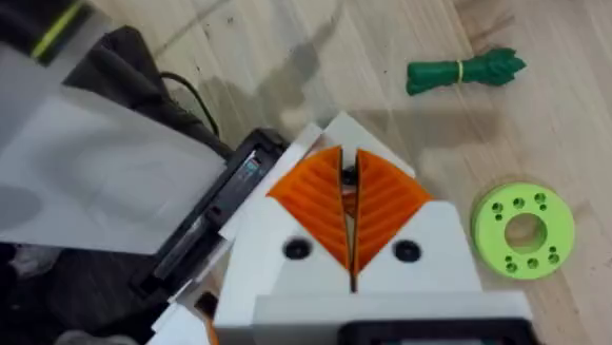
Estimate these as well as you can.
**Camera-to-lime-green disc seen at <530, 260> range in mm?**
360 mm

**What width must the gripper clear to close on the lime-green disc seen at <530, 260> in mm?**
89 mm

